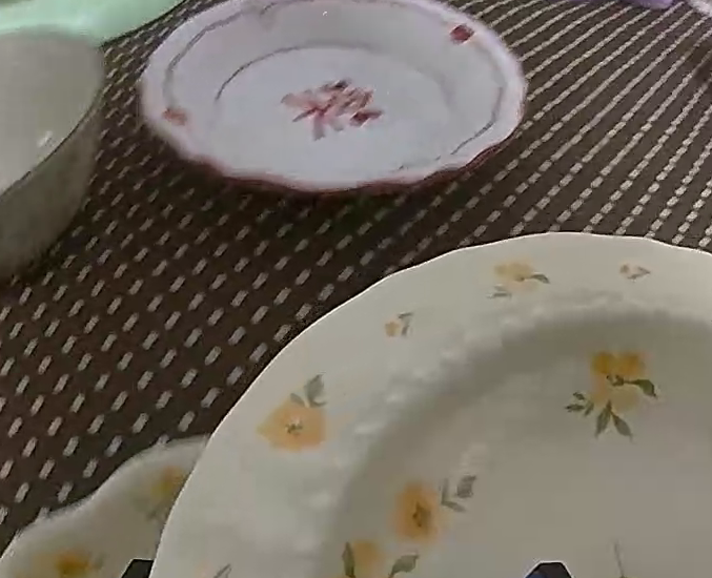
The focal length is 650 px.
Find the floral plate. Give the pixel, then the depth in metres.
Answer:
(560, 509), 0.128 metres

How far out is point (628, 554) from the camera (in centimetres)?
12.3

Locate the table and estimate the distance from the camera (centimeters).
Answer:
[551, 192], 28.5 centimeters

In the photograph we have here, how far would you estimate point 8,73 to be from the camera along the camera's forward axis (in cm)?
23.9

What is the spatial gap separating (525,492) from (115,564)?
0.107 meters

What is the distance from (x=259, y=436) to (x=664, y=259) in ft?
0.348

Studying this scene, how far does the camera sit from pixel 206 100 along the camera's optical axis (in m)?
0.295

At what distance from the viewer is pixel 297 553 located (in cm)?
9.7

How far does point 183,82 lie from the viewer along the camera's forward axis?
11.31 inches

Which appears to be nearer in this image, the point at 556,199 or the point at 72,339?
the point at 72,339

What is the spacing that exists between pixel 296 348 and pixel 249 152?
0.174m

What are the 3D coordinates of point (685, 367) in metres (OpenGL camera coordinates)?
(0.078, -0.016, -0.137)

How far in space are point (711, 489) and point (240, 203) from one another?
210 mm

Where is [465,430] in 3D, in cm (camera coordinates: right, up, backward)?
(2.2, -2.8, -12.8)

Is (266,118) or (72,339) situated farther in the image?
(266,118)

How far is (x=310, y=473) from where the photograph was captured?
10.7cm

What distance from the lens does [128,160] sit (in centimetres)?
28.7

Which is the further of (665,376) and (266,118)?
(266,118)

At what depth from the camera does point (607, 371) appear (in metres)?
0.138
